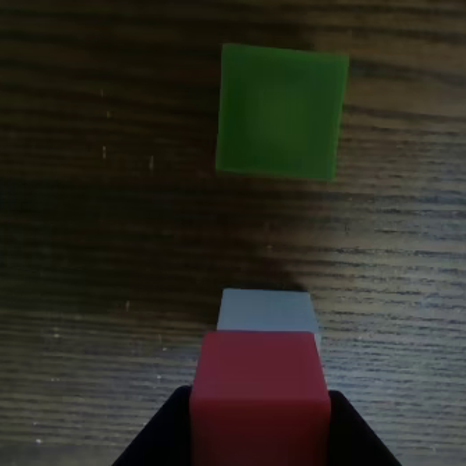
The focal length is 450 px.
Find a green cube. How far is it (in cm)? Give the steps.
Location: (283, 88)
Edge pixels: (273, 174), (286, 50)
Apparent size = sqrt((286 - 273)^2 + (174 - 50)^2) = 125 px
Physical size: about 2.5 cm
Distance from the camera = focal length * physical size / apparent size = 450 * 2.5 / 125 = 9.0 cm
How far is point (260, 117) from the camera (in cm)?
9.5
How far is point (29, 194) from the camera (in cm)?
12.5
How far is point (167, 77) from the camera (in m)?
0.116
